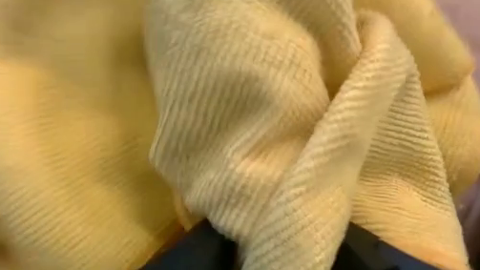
how far to the yellow microfiber towel at (317, 119) from the fingertips
Tell me briefly. -> The yellow microfiber towel at (317, 119) lies roughly 0.040 metres from the fingertips.
